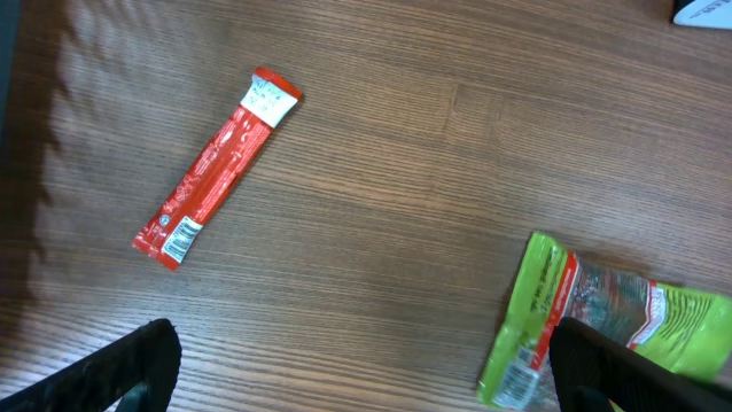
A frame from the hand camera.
Along the viewing direction, how far away is pixel (528, 293), in centimeters? Answer: 28.4
Camera distance of pixel (586, 48), in centimeters? Answer: 27.9
Tell me how far into the scene pixel (591, 39) sits, measured from the camera. In centimeters, please. Answer: 27.8
Checking: how far is pixel (129, 222) from my camera right now, in centimeters? Answer: 25.6
